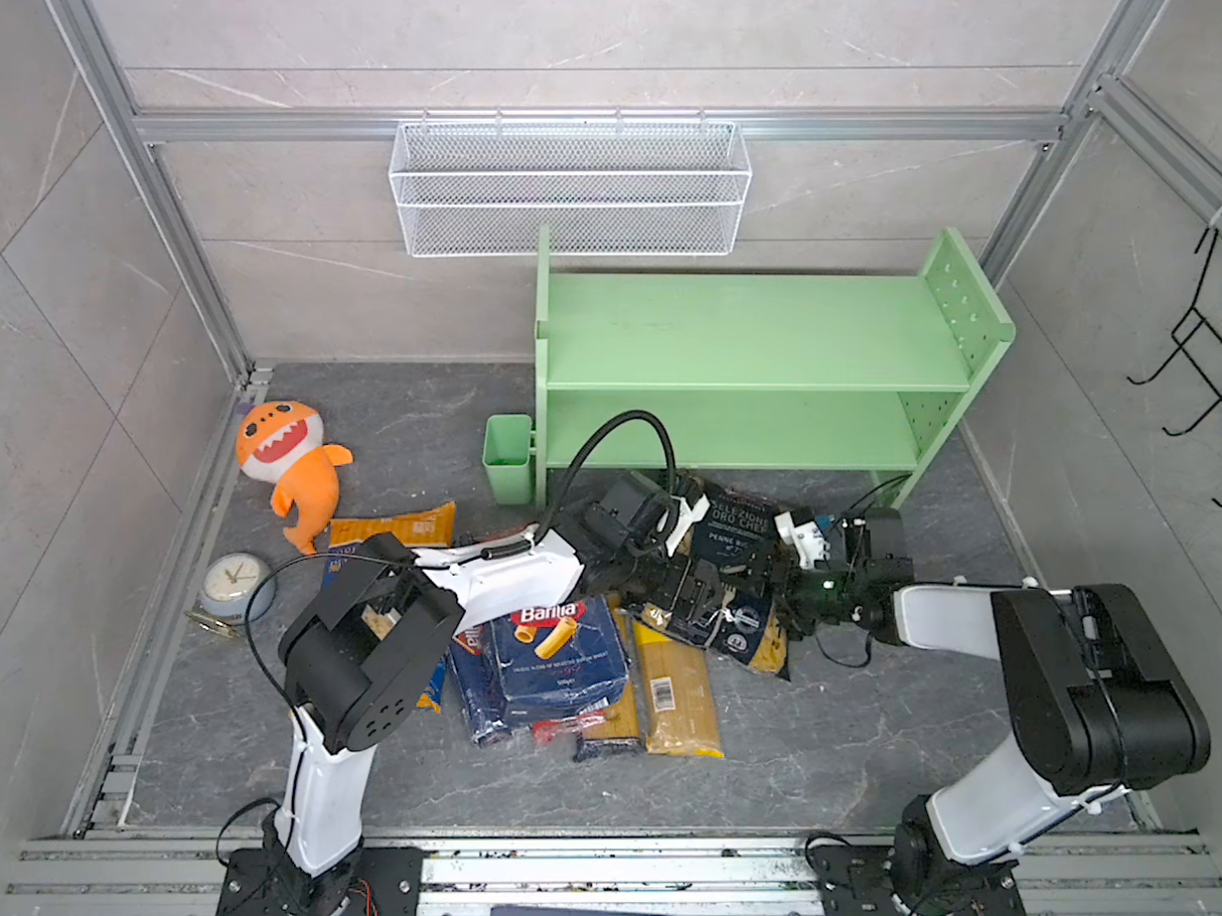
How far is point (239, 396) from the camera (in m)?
1.258
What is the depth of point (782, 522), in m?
0.928
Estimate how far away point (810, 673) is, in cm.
89.8
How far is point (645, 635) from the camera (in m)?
0.896
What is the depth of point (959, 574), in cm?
98.5
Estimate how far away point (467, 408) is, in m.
1.176
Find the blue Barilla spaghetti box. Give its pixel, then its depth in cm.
(485, 721), 82.6 cm
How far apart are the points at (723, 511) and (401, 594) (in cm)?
52.3
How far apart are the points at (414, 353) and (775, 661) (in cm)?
75.8
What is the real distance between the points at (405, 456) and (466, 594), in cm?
59.7
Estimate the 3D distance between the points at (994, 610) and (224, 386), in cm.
115.6
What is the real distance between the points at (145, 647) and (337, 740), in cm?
62.1
